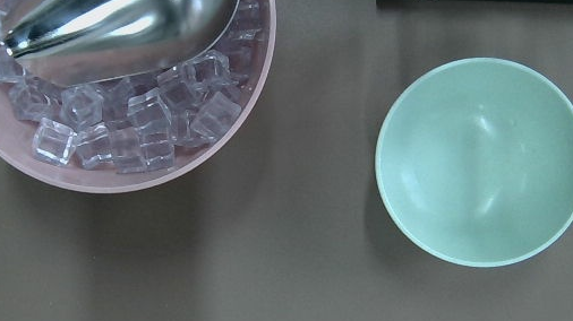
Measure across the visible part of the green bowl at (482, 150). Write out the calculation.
Actual size ~ 13.6 cm
Edge pixels: (482, 58), (482, 266)
Apparent size = 266 - 58 = 208 px
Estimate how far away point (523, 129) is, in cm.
36.9
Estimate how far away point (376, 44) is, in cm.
39.9
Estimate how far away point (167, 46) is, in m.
0.311
